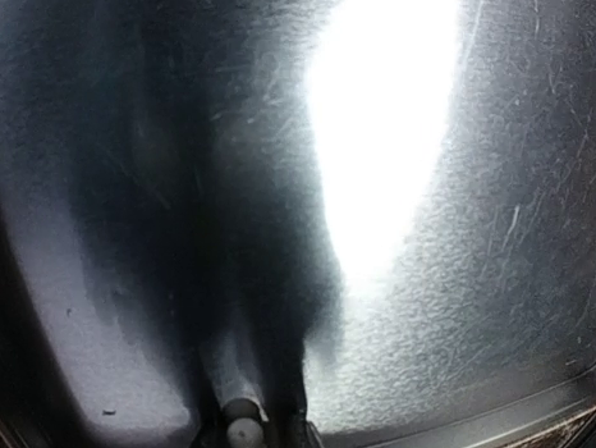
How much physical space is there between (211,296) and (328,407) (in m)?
0.04

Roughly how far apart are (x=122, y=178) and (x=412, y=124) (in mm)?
47

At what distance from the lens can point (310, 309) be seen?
80 millimetres

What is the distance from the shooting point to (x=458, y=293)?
8.7 centimetres

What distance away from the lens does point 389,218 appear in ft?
0.25

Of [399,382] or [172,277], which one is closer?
[172,277]

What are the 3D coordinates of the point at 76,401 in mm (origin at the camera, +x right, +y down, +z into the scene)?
(-46, 38, 80)

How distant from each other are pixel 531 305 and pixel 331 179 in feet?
0.20

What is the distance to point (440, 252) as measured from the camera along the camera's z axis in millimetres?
81

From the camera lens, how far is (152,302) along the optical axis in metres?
0.07

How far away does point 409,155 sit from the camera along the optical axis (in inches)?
2.81

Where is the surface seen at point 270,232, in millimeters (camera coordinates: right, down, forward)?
(-5, 1, 72)

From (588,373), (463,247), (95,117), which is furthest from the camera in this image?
(588,373)

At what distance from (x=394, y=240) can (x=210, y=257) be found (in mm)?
32

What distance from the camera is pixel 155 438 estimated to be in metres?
0.09

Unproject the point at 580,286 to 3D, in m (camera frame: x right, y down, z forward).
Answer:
(0.072, 0.016, 0.096)

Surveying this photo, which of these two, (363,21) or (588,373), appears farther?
(588,373)

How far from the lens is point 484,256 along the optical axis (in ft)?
0.28

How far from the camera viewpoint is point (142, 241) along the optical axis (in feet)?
0.22

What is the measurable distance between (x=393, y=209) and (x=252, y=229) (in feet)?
0.08

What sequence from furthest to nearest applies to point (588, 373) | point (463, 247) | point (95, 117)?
point (588, 373) → point (463, 247) → point (95, 117)

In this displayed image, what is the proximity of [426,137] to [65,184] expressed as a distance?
0.193 ft

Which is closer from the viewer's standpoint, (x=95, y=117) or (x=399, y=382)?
(x=95, y=117)
